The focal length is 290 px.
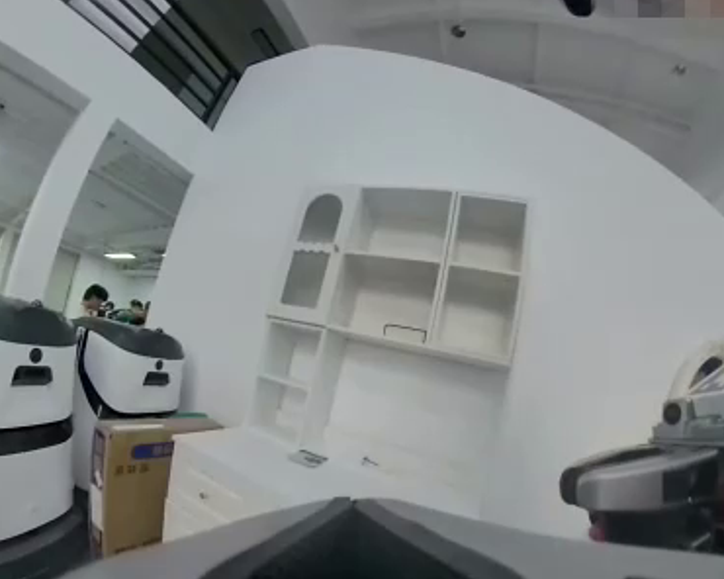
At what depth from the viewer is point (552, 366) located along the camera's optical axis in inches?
43.03

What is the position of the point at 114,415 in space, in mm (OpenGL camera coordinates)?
(-1160, -527, -1036)

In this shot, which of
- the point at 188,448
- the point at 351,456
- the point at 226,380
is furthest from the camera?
the point at 226,380

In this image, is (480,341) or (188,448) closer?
(188,448)

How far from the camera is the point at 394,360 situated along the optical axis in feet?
4.137

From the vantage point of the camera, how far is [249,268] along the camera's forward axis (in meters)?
1.718

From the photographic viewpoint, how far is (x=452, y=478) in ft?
3.304

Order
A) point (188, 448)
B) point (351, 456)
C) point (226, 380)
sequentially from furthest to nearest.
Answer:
1. point (226, 380)
2. point (351, 456)
3. point (188, 448)

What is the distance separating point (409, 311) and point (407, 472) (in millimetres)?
694

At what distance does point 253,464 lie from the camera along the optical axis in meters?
0.779

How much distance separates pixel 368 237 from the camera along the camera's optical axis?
1.460 meters

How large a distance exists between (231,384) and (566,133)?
2.334 meters

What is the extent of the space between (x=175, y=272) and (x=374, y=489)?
199.2cm

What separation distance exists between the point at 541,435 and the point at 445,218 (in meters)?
1.040

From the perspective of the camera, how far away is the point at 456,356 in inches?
40.32

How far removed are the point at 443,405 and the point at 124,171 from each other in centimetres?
318.1

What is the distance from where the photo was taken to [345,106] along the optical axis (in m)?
1.957

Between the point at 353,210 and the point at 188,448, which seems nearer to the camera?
the point at 188,448

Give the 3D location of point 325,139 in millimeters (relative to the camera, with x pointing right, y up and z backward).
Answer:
(-225, 976, -1889)

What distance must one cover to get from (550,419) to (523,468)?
0.768 ft

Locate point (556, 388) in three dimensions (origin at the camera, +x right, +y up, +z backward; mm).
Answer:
(819, -376, -1058)

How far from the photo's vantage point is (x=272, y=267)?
1664mm

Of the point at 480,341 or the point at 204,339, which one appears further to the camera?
the point at 204,339
